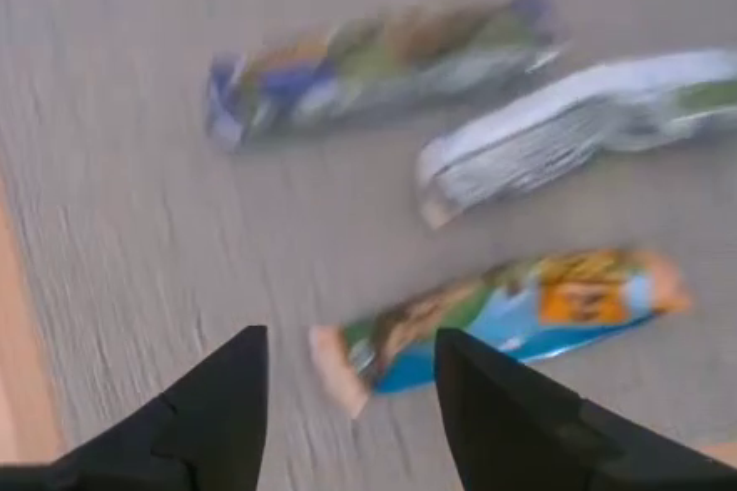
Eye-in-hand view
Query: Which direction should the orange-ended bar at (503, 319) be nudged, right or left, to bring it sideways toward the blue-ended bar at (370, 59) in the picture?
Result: Left.
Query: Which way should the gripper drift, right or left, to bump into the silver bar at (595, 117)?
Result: Right.
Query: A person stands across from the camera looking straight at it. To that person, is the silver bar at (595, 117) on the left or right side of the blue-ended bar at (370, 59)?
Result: Left.
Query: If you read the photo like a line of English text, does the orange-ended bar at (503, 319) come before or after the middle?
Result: After.
